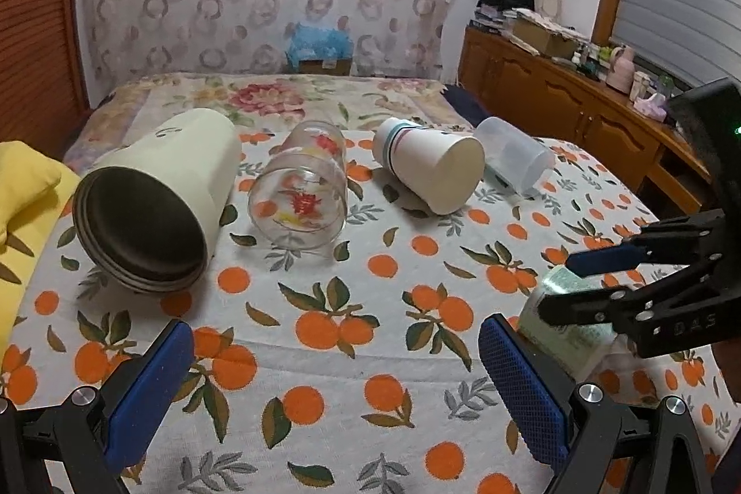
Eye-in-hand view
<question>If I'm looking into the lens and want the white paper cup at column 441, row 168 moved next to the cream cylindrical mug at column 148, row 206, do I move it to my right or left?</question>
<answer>right</answer>
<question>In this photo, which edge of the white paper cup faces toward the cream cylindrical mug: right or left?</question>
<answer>left</answer>
